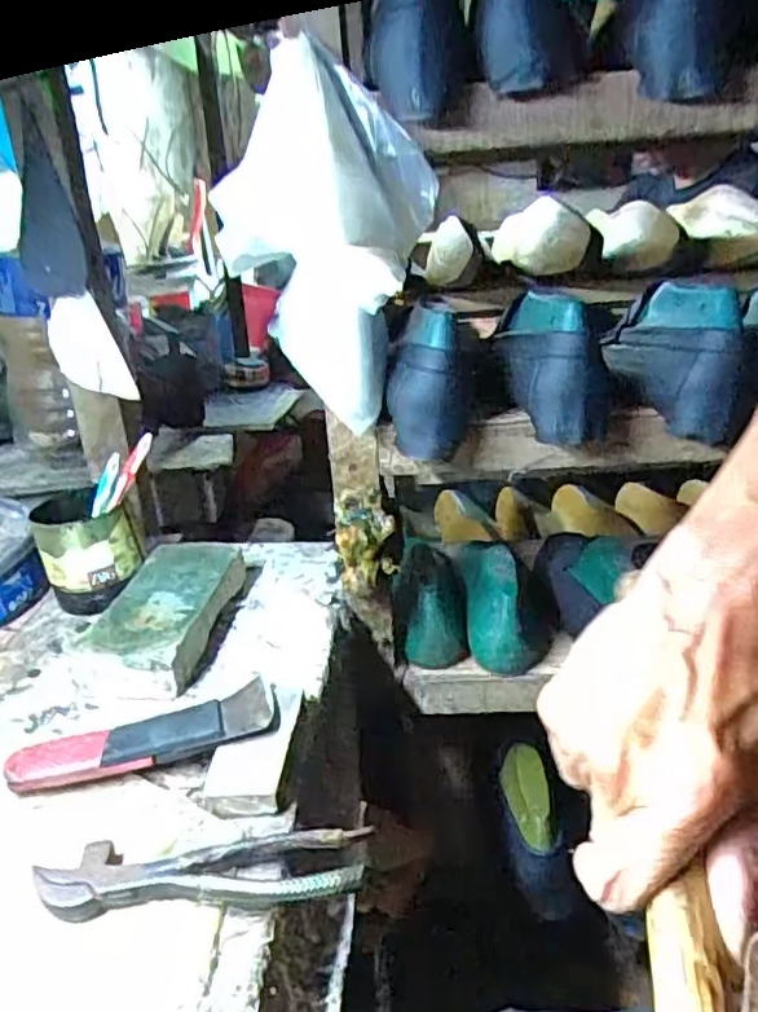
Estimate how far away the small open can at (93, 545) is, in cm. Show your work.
Endpoints: (58, 494), (101, 612)
Physical span: about 11.9 cm
Span in the image = sqrt((101 - 58)^2 + (612 - 494)^2) = 126 px
Focal length: about 760 px
Depth = focal length * physical span / span in the image = 760 * 11.9 / 126 = 71.8 cm
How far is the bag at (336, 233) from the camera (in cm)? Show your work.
Endpoints: (299, 34), (359, 434)
Physical span: about 31.4 cm
Span in the image = sqrt((359 - 299)^2 + (434 - 34)^2) = 404 px
Depth = focal length * physical span / span in the image = 760 * 31.4 / 404 = 59.1 cm
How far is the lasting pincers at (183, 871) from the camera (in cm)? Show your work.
Endpoints: (34, 886), (362, 862)
Physical span: about 18.5 cm
Span in the image = sqrt((362 - 34)^2 + (886 - 862)^2) = 329 px
Depth = focal length * physical span / span in the image = 760 * 18.5 / 329 = 42.7 cm
